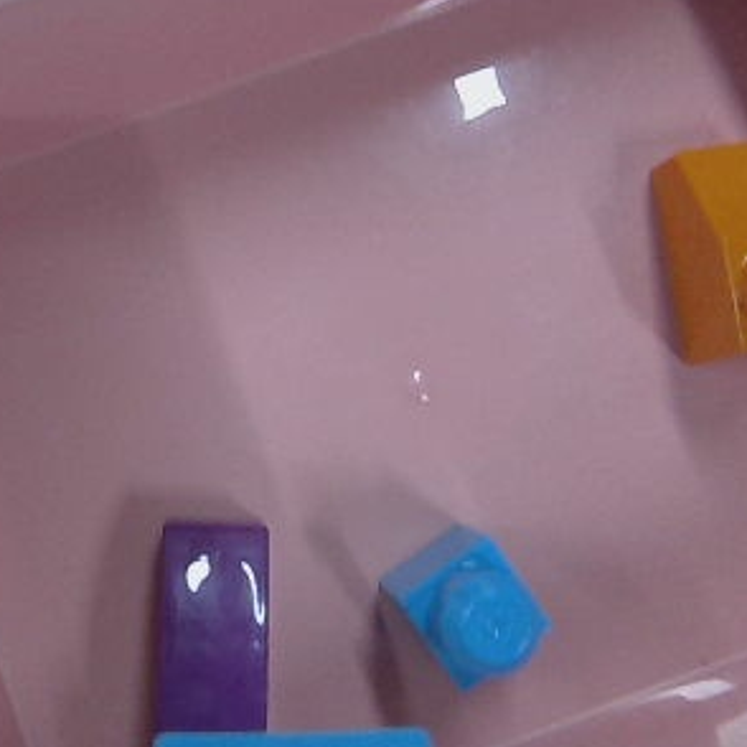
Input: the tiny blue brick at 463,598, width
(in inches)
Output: About 1.3 inches, judging by the image.
